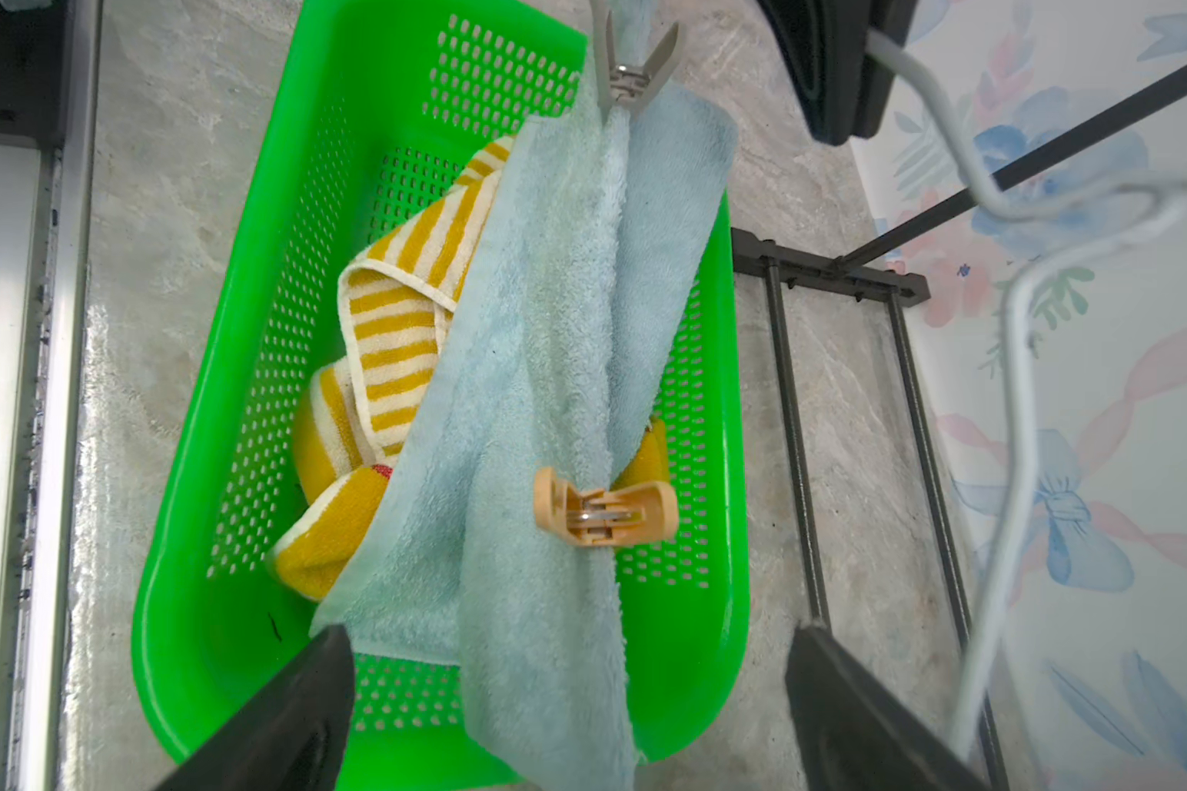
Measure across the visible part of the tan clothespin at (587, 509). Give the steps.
Actual size ≈ 4.0 cm
Edges: (534, 503), (678, 521)
Apparent size = √((678 - 534)² + (521 - 503)²) = 145 px
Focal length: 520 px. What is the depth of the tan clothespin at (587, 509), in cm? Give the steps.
Depth = focal length × actual size / apparent size = 520 × 4.0 / 145 = 14.3 cm
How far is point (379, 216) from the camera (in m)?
0.34
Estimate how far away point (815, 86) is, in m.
0.14
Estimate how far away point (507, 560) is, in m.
0.20
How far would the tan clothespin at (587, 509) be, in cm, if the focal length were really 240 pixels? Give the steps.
Depth = focal length × actual size / apparent size = 240 × 4.0 / 145 = 6.6 cm
